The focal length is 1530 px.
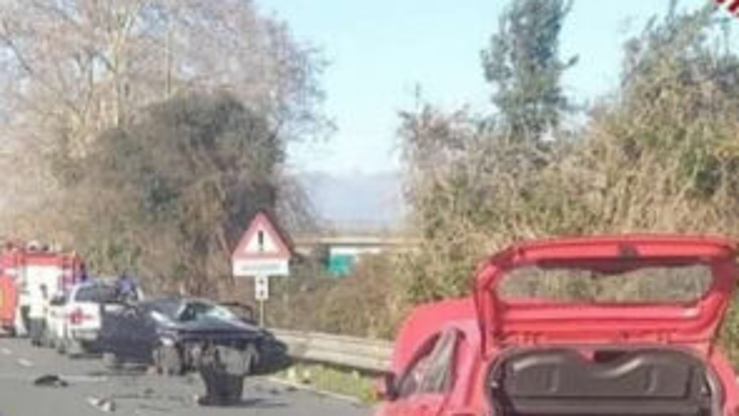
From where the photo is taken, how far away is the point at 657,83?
24705 mm

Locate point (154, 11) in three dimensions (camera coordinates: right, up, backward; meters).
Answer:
(-7.42, 6.79, -52.50)

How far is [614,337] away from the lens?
8486 mm

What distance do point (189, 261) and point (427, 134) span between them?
15.7 metres

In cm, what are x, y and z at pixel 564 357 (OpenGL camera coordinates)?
(105, -81, -839)

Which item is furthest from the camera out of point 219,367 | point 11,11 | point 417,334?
point 11,11

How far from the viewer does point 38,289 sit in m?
41.5

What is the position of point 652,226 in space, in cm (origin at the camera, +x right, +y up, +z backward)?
(396, -27, -2201)

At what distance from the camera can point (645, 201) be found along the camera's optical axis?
22446 mm

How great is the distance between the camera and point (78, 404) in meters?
20.5

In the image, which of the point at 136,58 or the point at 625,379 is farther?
the point at 136,58

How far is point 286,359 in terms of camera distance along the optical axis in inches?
1038

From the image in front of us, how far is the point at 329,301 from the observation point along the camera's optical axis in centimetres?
3253

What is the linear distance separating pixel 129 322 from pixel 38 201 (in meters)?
25.9

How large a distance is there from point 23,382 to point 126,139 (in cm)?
2000

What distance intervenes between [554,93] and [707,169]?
17961mm

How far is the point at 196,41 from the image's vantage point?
173ft

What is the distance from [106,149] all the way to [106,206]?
174 centimetres

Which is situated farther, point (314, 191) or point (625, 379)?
point (314, 191)

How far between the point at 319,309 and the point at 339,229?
35.3 m

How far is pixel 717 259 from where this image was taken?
823 centimetres

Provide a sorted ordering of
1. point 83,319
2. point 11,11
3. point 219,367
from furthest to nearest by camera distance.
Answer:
point 11,11 → point 83,319 → point 219,367

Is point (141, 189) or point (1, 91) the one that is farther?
point (1, 91)
